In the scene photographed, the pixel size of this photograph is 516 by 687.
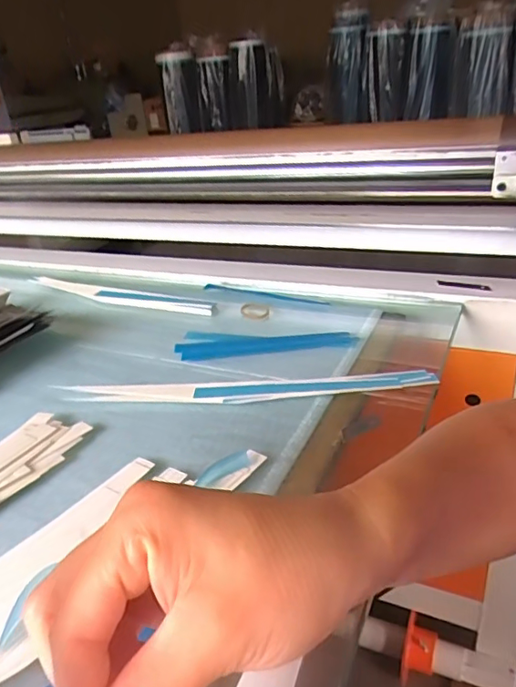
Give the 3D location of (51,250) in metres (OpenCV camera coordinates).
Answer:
(-0.437, -0.198, 1.128)

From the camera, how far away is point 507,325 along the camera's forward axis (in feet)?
2.370

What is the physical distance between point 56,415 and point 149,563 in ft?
1.365

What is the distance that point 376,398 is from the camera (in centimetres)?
53.2

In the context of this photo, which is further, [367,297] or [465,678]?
[465,678]

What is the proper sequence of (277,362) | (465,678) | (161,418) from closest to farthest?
(161,418) < (277,362) < (465,678)

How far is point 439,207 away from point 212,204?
38.0 centimetres

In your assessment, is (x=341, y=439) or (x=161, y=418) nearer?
(x=341, y=439)

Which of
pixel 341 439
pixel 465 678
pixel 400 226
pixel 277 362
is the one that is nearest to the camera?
pixel 341 439

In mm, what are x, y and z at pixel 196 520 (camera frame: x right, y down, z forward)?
(-21, 60, 180)

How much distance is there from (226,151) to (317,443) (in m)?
0.539

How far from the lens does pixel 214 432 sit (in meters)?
0.507

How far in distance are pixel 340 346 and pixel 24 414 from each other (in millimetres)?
365

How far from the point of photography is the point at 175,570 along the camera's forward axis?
17.5 centimetres

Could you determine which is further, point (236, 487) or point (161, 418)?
point (161, 418)

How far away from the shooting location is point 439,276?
2.609ft

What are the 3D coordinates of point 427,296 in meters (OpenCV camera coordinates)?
(0.236, -0.066, 0.745)

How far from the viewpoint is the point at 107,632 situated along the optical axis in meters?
0.172

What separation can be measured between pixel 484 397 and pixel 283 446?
17.45 inches

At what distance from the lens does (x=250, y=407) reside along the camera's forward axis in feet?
1.756

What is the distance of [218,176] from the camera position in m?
0.817

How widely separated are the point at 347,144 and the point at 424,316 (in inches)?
10.61

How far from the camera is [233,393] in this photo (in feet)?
1.840
